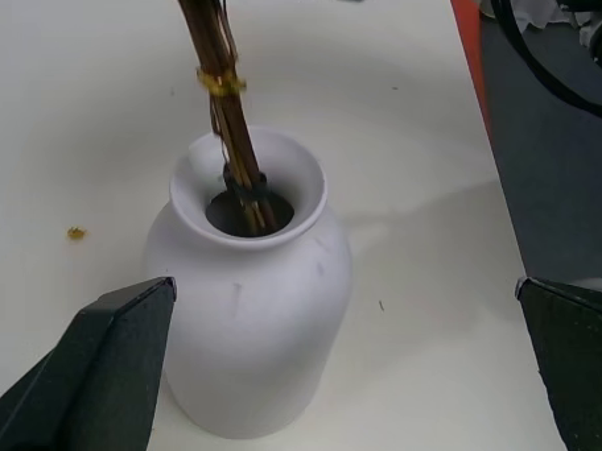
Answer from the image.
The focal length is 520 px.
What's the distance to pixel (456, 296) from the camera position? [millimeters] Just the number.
284
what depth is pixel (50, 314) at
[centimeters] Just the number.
25.7
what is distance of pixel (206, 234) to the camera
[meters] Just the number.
0.140
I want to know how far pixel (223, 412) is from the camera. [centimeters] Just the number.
19.6
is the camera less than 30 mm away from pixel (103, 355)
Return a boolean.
false
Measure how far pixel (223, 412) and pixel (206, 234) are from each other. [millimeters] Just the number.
90
